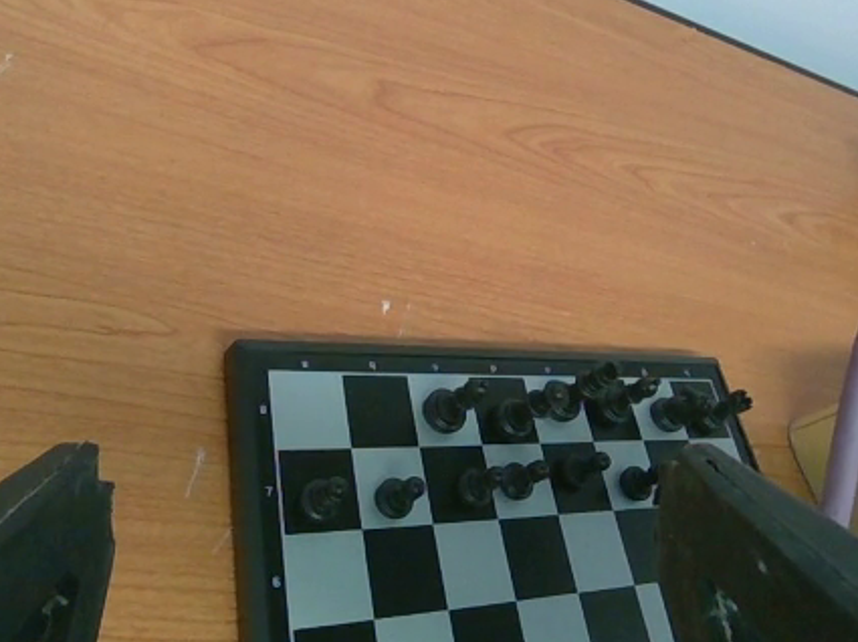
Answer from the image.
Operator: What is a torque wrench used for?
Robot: A torque wrench is used to tighten a bolt or nut to a set torque.
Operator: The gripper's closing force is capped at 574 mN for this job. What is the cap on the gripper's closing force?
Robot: The closing force is capped at 574 mN.
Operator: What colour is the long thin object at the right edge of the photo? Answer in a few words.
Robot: Light purple
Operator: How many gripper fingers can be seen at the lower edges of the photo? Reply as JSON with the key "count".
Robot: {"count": 2}
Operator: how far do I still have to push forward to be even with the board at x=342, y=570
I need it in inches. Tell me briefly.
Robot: 5.4in forward.
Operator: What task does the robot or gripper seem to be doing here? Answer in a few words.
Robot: Handling chess pieces
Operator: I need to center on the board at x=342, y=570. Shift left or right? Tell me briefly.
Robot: Should be left.
